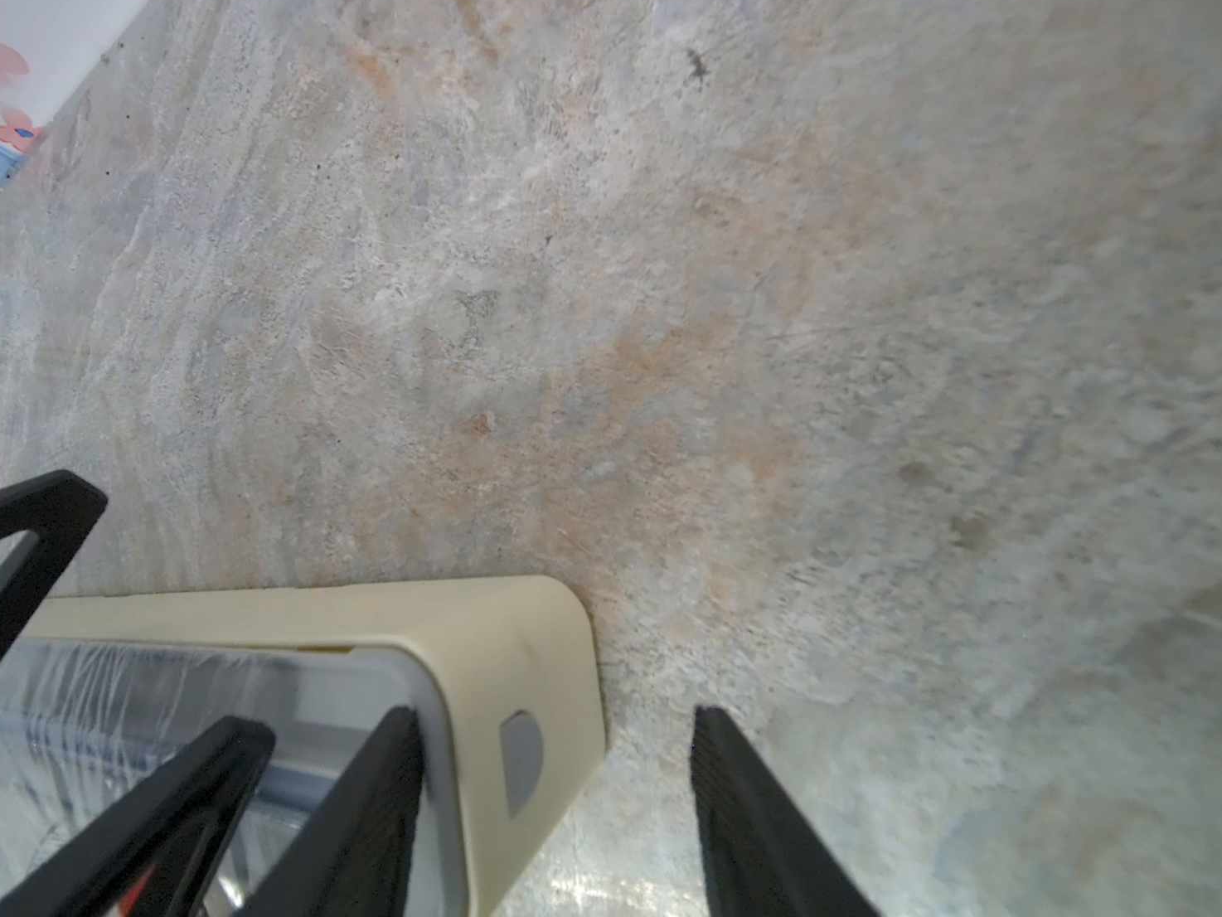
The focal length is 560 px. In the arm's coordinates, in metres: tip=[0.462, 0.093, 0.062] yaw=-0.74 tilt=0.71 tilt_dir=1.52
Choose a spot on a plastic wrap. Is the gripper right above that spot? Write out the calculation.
Plastic wrap: pixel (107, 697)
Going straight down, the gripper lands at: (669, 649)
Error right in the picture ≈ -0.135 m
Error up in the picture ≈ -0.016 m
Picture right, in the arm's axes = (cos(yaw), sin(yaw)) = (cos(-0.74), sin(-0.74)) = (0.738, -0.674)
Picture up, in the arm's axes = (-sin(yaw), cos(yaw)) = (0.674, 0.738)
Move = error right × picture right + error up × picture up = -0.135 × (0.738, -0.674) + (-0.016) × (0.674, 0.738) = (-0.110, 0.079) m
Target = tip + move = (0.462, 0.093) + (-0.110, 0.079) = (0.352, 0.172) m
Distance to move = √((-0.110)² + 0.079²) = 0.135 m
Lined up (within 0.02 m)? 0.135 ≥ 0.02, so no
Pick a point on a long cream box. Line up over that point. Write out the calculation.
Long cream box: pixel (499, 621)
Going straight down, the gripper lands at: (669, 649)
Error right in the picture ≈ -0.026 m
Error up in the picture ≈ 0.012 m
Picture right, in the arm's axes = (cos(yaw), sin(yaw)) = (cos(-0.74), sin(-0.74)) = (0.738, -0.674)
Picture up, in the arm's axes = (-sin(yaw), cos(yaw)) = (0.674, 0.738)
Move = error right × picture right + error up × picture up = -0.026 × (0.738, -0.674) + 0.012 × (0.674, 0.738) = (-0.011, 0.026) m
Target = tip + move = (0.462, 0.093) + (-0.011, 0.026) = (0.451, 0.119) m
Distance to move = √((-0.011)² + 0.026²) = 0.028 m
Lined up before moving (within 0.02 m)? 0.028 ≥ 0.02, so no
